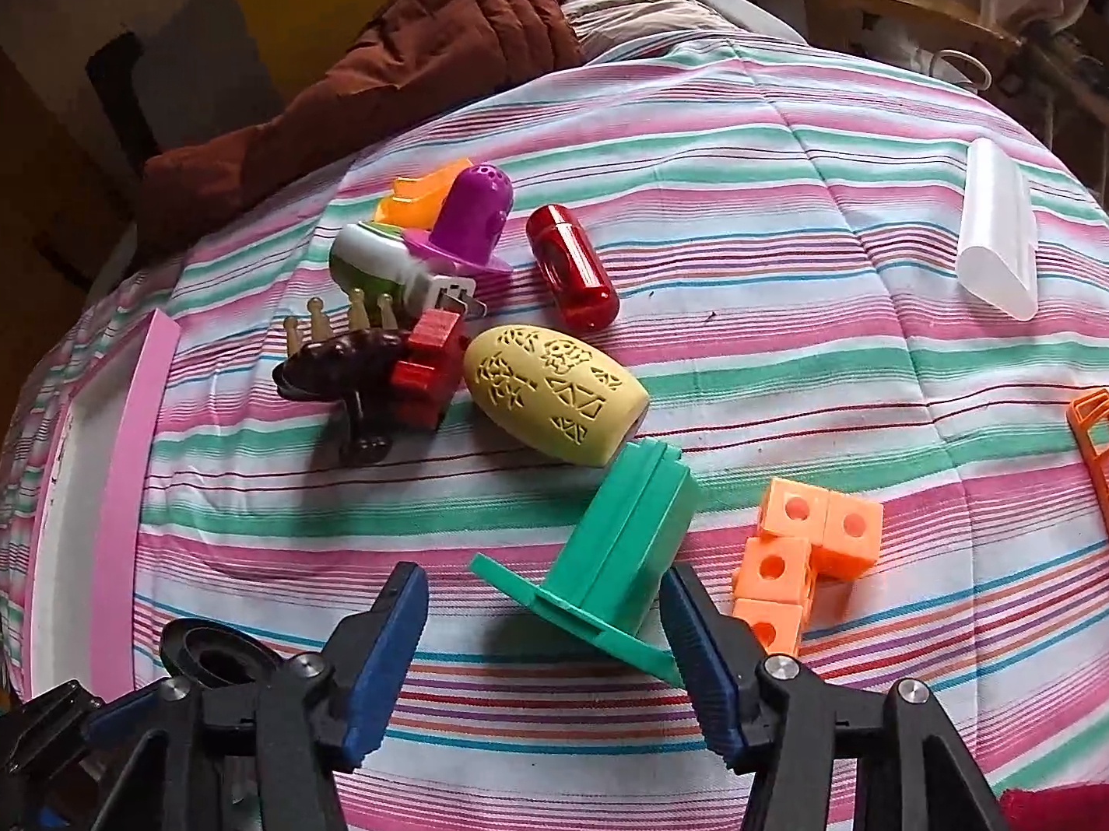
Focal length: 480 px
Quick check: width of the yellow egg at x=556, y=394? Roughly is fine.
4 centimetres
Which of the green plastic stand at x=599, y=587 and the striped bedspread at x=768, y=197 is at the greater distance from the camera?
the striped bedspread
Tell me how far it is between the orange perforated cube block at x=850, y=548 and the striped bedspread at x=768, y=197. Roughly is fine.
19 centimetres
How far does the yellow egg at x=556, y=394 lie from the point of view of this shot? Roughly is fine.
16 centimetres
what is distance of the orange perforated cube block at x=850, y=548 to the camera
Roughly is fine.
12 centimetres
